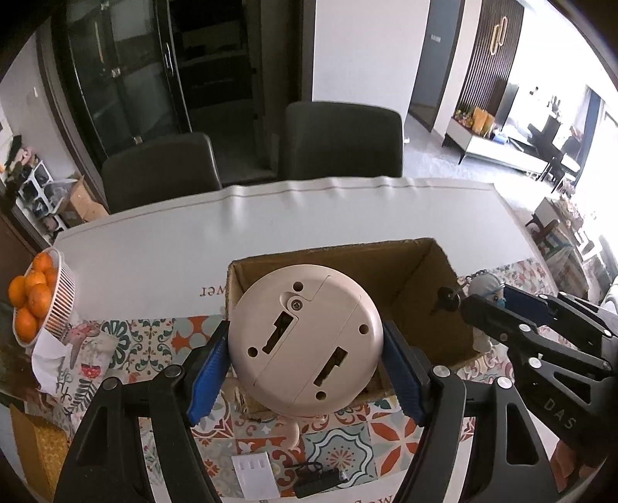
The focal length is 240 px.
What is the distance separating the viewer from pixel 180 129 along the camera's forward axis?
3.699 ft

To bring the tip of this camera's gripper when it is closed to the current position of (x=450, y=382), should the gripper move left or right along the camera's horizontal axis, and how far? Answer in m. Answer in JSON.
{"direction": "right", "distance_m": 0.051}

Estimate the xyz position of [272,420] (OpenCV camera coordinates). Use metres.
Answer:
(-0.046, 0.215, 0.272)

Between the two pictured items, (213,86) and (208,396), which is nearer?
(208,396)

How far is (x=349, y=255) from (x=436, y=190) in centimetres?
45.9

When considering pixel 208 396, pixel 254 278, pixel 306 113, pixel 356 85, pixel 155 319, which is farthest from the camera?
pixel 356 85

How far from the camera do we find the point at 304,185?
1.697 ft

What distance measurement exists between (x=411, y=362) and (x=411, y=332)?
28.1 centimetres

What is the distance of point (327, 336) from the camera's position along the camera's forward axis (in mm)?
94

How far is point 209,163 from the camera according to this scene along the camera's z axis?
19.73 inches

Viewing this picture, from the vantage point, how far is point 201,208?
481mm

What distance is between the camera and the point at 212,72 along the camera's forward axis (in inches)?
81.42

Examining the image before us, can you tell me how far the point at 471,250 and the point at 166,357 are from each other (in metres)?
0.631

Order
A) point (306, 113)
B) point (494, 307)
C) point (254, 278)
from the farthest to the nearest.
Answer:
1. point (306, 113)
2. point (254, 278)
3. point (494, 307)

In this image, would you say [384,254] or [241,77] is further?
[241,77]

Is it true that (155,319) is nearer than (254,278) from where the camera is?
No

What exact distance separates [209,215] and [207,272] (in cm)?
14.1

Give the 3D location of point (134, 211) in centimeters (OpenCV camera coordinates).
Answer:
(-43.7, -13.0, 47.9)

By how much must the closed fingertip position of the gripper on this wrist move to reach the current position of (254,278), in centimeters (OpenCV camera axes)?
(-5.5, -1.8, 11.9)

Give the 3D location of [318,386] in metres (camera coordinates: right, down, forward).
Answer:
(0.005, 0.050, 0.088)

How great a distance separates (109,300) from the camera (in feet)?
1.151

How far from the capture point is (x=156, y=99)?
3.044ft

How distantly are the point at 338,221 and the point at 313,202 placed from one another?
0.072 m

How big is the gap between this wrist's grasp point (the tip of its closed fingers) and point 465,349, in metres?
0.196

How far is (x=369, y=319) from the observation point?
9.8 centimetres

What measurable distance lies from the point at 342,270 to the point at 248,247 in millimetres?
220

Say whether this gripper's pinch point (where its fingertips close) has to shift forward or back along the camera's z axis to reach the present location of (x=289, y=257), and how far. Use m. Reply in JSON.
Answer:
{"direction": "forward", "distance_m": 0.104}
